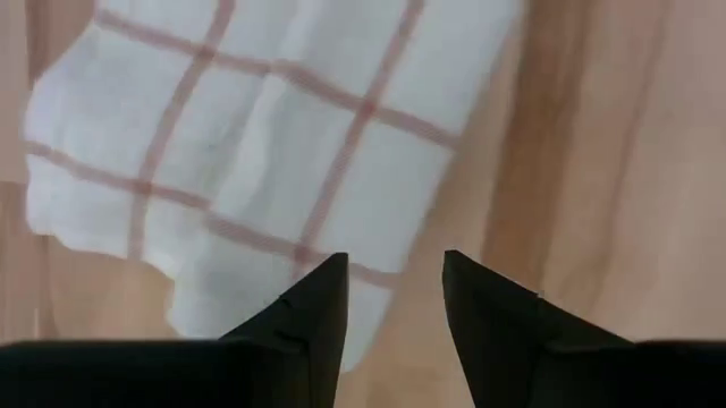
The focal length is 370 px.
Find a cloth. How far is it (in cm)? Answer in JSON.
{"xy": [245, 124], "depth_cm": 17.2}
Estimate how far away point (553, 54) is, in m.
0.166
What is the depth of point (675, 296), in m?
0.188
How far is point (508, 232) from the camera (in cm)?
18.3
